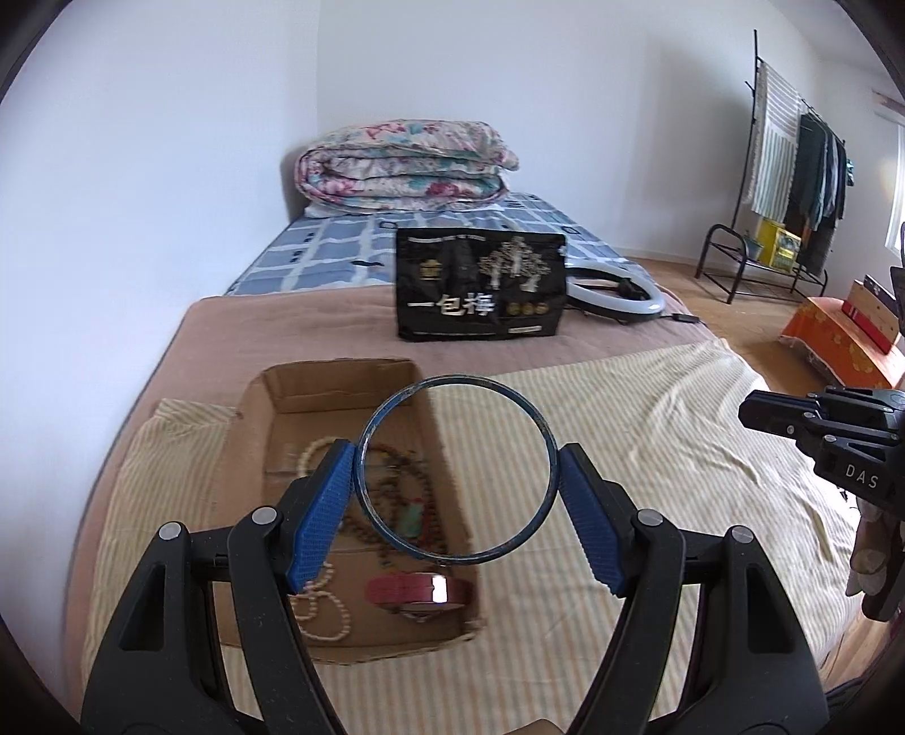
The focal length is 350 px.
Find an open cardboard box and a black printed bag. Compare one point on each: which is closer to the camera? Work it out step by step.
Open cardboard box: pixel (339, 379), depth ≈ 33.6 cm
Black printed bag: pixel (481, 285), depth ≈ 45.3 cm
Depths: 33.6 < 45.3
Closer: open cardboard box
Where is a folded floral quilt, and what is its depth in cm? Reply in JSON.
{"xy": [405, 167], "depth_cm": 101.1}
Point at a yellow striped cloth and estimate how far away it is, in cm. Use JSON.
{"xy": [650, 452], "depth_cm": 32.4}
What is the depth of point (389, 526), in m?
0.254
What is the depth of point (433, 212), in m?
1.090
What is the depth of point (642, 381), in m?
0.418
